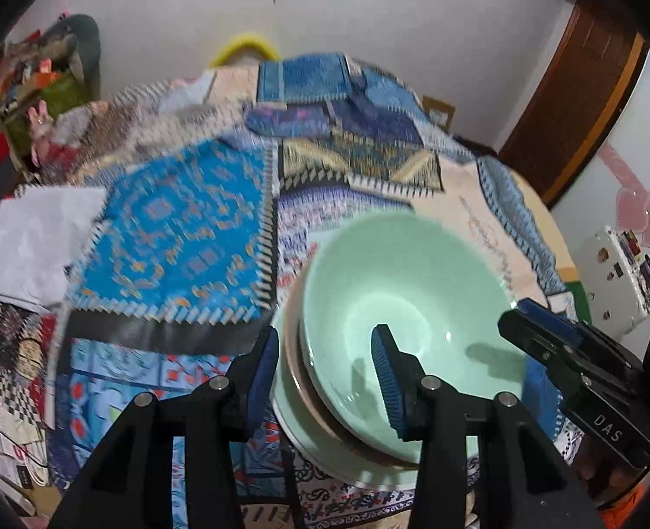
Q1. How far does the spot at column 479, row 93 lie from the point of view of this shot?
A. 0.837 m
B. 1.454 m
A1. B

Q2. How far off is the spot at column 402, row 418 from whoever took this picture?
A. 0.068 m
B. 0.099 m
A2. A

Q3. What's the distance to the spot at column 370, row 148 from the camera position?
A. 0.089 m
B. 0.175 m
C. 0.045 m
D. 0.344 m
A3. D

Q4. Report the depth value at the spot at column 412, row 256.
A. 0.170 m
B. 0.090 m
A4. A

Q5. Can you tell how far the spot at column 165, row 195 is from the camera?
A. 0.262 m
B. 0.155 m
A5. A

